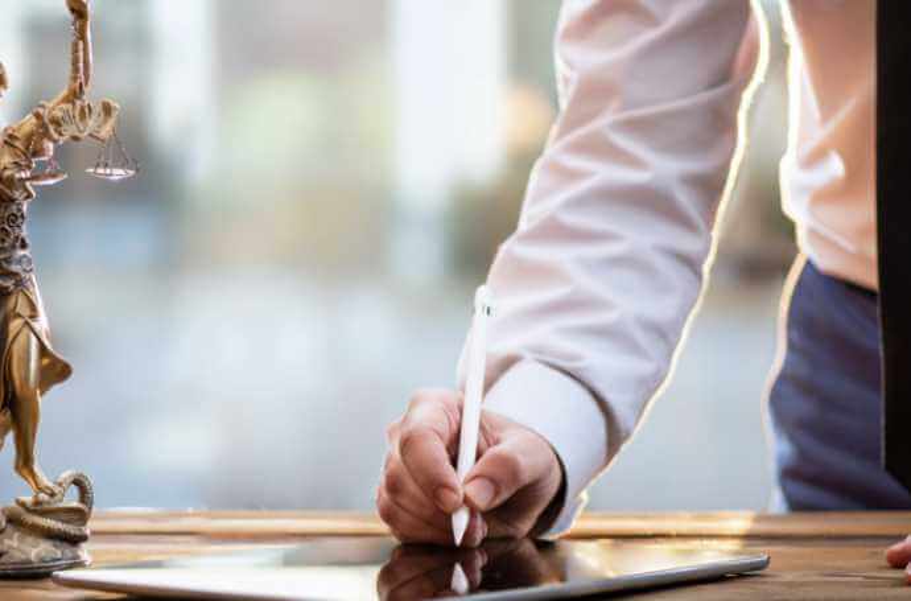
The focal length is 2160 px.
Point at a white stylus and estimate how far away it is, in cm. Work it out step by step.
Pixel: (472, 402)
Endpoints: (458, 544), (485, 285)
Span in pixels = √((485 − 458)² + (544 − 285)²) = 260 px
Actual span ≈ 16.5 cm
Depth = focal length × actual span ÷ span in pixels = 2160 × 16.5 ÷ 260 = 137.1 cm
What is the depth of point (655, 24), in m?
1.77
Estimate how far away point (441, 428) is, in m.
1.39
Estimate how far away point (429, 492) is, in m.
1.35
